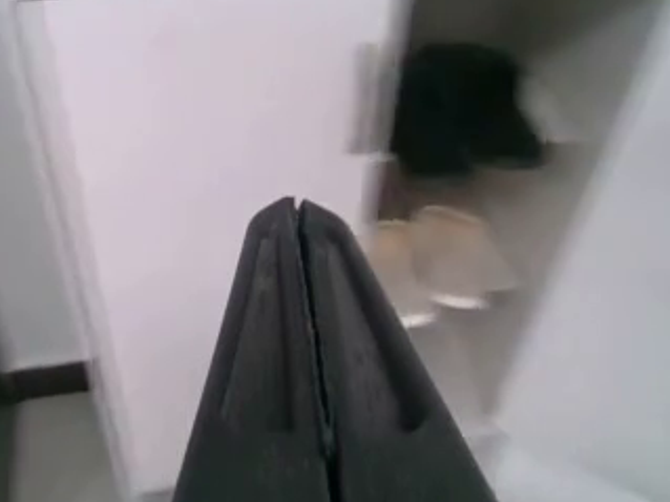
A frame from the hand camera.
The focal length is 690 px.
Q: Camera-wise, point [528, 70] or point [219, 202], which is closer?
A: Point [219, 202]
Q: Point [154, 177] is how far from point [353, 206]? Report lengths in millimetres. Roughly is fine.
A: 177 mm
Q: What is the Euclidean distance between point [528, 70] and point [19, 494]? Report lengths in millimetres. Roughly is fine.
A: 918 mm
